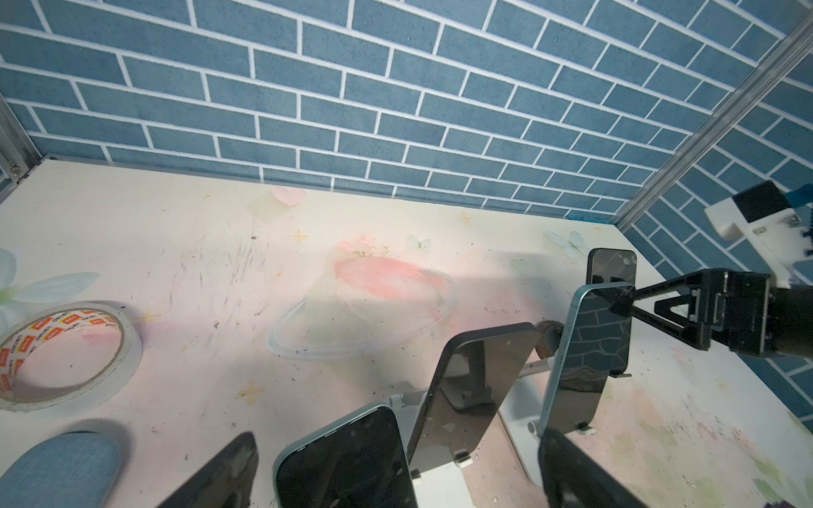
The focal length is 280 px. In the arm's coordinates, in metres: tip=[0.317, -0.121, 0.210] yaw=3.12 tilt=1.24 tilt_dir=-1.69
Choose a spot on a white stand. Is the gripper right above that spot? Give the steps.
White stand: pixel (441, 491)
Going straight down, the gripper lands at: (351, 490)
Error right in the picture ≈ 0.102 m
Error up in the picture ≈ 0.019 m
Picture right, in the arm's axes = (cos(yaw), sin(yaw)) = (cos(3.12), sin(3.12)) = (-1.000, 0.022)
Picture up, in the arm's axes = (-sin(yaw), cos(yaw)) = (-0.022, -1.000)
Move = error right × picture right + error up × picture up = 0.102 × (-1.000, 0.022) + 0.019 × (-0.022, -1.000) = (-0.102, -0.017) m
Target = tip + move = (0.317, -0.121) + (-0.102, -0.017) = (0.215, -0.138) m
Length of the move = √((-0.102)² + (-0.017)²) = 0.103 m
Lined up (within 0.02 m)? 0.103 ≥ 0.02, so no
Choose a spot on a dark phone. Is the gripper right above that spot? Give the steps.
Dark phone: pixel (611, 263)
Going straight down, the gripper lands at: (351, 490)
Error right in the picture ≈ 0.289 m
Error up in the picture ≈ 0.216 m
Picture right, in the arm's axes = (cos(yaw), sin(yaw)) = (cos(3.12), sin(3.12)) = (-1.000, 0.022)
Picture up, in the arm's axes = (-sin(yaw), cos(yaw)) = (-0.022, -1.000)
Move = error right × picture right + error up × picture up = 0.289 × (-1.000, 0.022) + 0.216 × (-0.022, -1.000) = (-0.294, -0.210) m
Target = tip + move = (0.317, -0.121) + (-0.294, -0.210) = (0.023, -0.331) m
Length of the move = √((-0.294)² + (-0.210)²) = 0.361 m
Lined up (within 0.02 m)? 0.361 ≥ 0.02, so no
